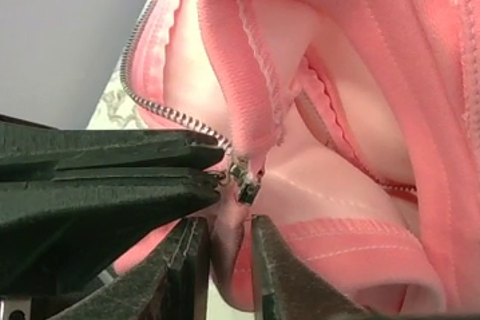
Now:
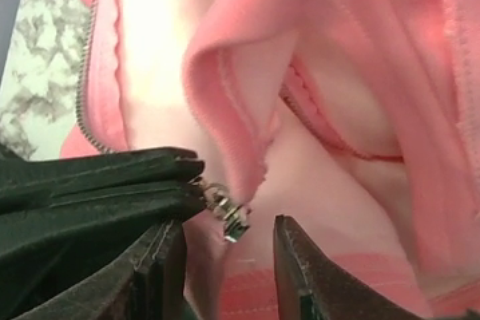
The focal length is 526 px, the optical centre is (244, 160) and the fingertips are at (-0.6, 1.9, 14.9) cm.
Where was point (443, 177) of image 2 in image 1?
[449, 187]
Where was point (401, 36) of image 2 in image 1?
[415, 16]
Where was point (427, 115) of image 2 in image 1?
[434, 113]
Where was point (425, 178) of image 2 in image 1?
[435, 192]
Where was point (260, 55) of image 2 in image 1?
[279, 14]
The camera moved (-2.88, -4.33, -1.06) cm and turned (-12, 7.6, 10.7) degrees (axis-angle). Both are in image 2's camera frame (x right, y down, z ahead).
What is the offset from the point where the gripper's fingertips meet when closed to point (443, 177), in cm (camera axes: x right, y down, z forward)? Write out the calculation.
Same point in image 1: (449, 187)
Lens distortion: small
Without the rotation = (449, 187) rotated by (12, -7.6, -10.7) degrees = (366, 46)
Parallax in y = 46 - 177 = -131 px
Pixels from centre = 46 - 160 = -114 px
Depth = (focal length × move down - pixels from centre × move ahead) / parallax = (526 × (-4.33) - (-114) × (-1.06)) / (-131) = (-2277.58 - 120.84) / (-131) = -2398.42 / (-131) = 18.3 cm
Right of the camera = (x - centre x) × depth / focal length = (443 - 244) × 18.3 / 526 = 6.9 cm
Down from the camera = (y - centre y) × depth / focal length = (177 - 160) × 18.3 / 526 = 0.6 cm
Offset = (right, down, depth) - fingertips = (6.9, 0.6, 18.3) - (-0.6, 1.9, 14.9) = (7.5, -1.3, 3.4) cm
Between the fingers? no
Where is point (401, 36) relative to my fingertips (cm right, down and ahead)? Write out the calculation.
Same point in image 1: (415, 16)
Lens distortion: small
Without the rotation = (415, 16) rotated by (12, -7.6, -10.7) degrees = (311, -130)
Parallax in y = -130 - 36 = -166 px
Pixels from centre = -130 - 160 = -290 px
Depth = (focal length × move down - pixels from centre × move ahead) / parallax = (526 × (-4.33) - (-290) × (-1.06)) / (-166) = (-2277.58 - 307.4) / (-166) = -2584.98 / (-166) = 15.6 cm
Right of the camera = (x - centre x) × depth / focal length = (401 - 244) × 15.6 / 526 = 4.7 cm
Down from the camera = (y - centre y) × depth / focal length = (36 - 160) × 15.6 / 526 = -3.7 cm
Offset = (right, down, depth) - fingertips = (4.7, -3.7, 15.6) - (-0.6, 1.9, 14.9) = (5.3, -5.6, 0.7) cm
Between the fingers? no
